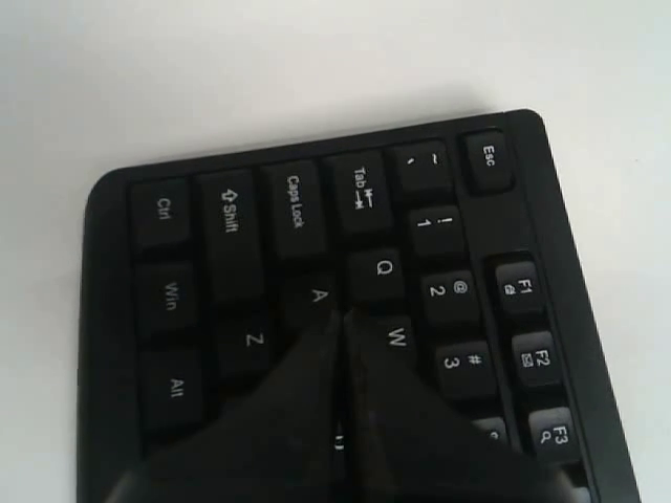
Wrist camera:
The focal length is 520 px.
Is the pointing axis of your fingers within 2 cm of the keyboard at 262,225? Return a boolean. false
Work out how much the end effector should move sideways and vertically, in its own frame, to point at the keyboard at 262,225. 2.1 cm left; 2.5 cm up
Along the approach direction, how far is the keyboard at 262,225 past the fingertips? approximately 3.4 cm
